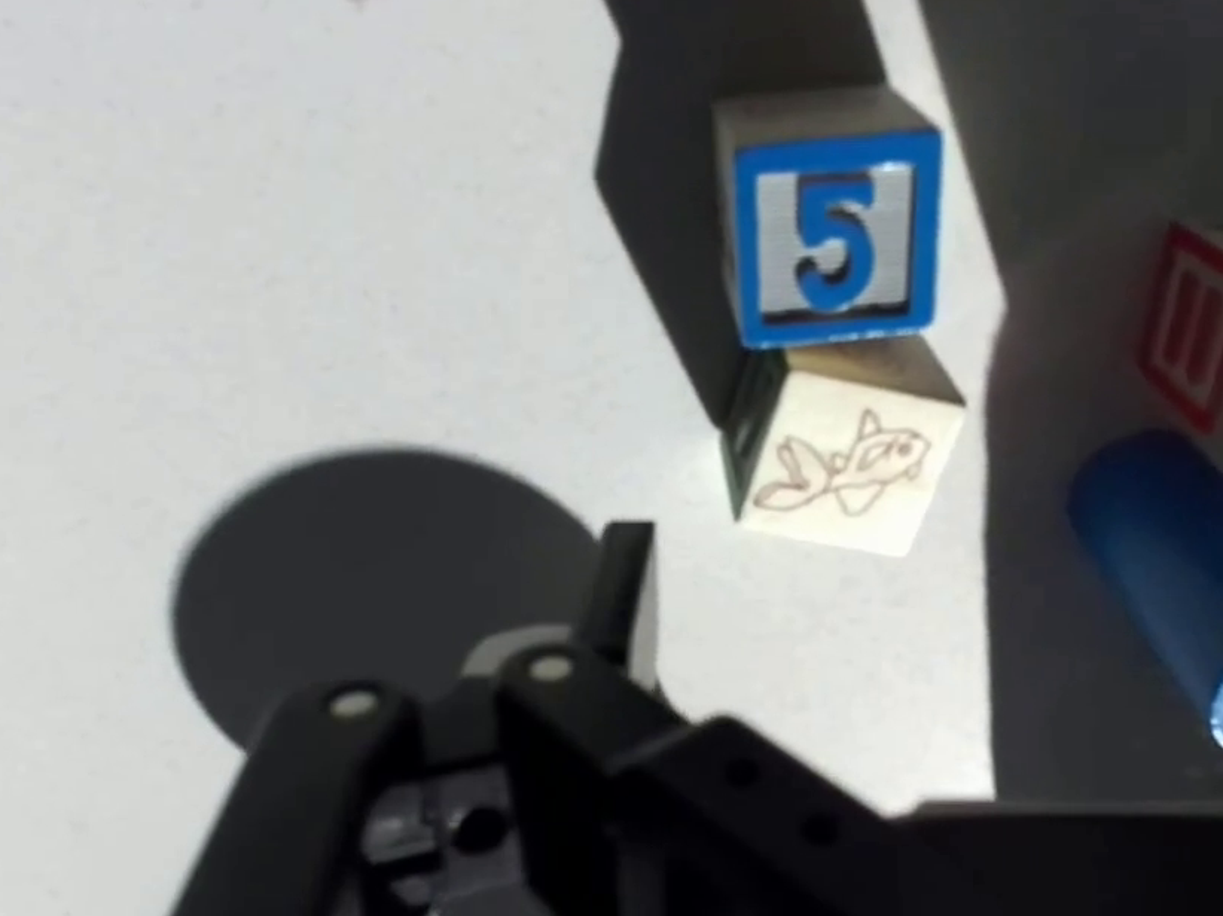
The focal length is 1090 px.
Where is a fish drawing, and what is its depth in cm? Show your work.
Location: (857, 473)
Opposite edges: (778, 458), (922, 466)
Span in the image = sqrt((922 - 778)^2 + (466 - 458)^2) = 144 px
Real span ≈ 2.3 cm
Depth = focal length * real span / span in the image = 1090 * 2.3 / 144 = 17.4 cm
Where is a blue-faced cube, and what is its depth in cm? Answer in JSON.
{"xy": [825, 153], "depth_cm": 14.7}
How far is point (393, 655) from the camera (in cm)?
21.8
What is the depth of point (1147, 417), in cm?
21.1
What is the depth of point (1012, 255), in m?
0.191
